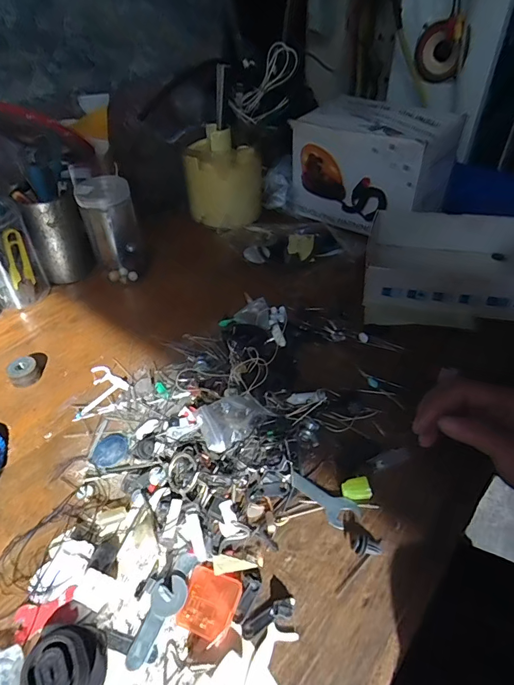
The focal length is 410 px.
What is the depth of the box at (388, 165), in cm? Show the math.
Endpoints: (292, 160), (456, 160)
Actual span ≈ 24.9 cm
Span in the image = 456 - 292 = 164 px
Distance = focal length × actual span / span in the image = 410 × 24.9 / 164 = 62.2 cm
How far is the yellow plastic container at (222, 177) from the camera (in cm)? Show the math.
Endpoints: (215, 125), (216, 230)
Actual span ≈ 16.5 cm
Span in the image = √((216 - 215)² + (230 - 125)²) = 105 px
Distance = focal length × actual span / span in the image = 410 × 16.5 / 105 = 64.4 cm
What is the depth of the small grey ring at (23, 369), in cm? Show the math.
Endpoints: (6, 372), (40, 372)
Actual span ≈ 3.5 cm
Span in the image = 40 - 6 = 34 px
Distance = focal length × actual span / span in the image = 410 × 3.5 / 34 = 42.2 cm
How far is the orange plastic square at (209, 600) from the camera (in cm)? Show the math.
Endpoints: (232, 573), (207, 642)
Actual span ≈ 4.7 cm
Span in the image = √((232 - 207)² + (642 - 573)²) = 73 px
Distance = focal length × actual span / span in the image = 410 × 4.7 / 73 = 26.4 cm
